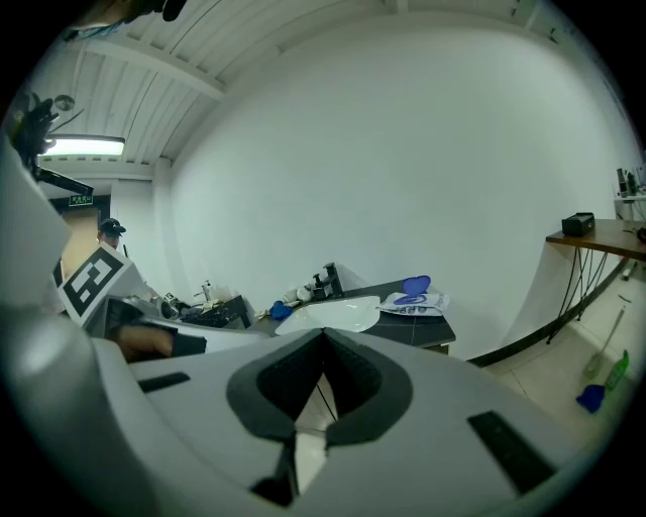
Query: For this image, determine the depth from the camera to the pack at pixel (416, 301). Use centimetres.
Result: 41.3 centimetres or so.
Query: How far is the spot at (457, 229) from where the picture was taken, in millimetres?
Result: It's roughly 571 millimetres from the lens.
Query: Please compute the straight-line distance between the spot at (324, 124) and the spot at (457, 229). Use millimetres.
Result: That's roughly 884 millimetres.
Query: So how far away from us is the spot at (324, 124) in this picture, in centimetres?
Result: Around 70.1 centimetres.
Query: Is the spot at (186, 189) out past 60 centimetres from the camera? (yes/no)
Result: Yes.
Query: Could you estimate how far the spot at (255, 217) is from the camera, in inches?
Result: Estimated at 37.1 inches.
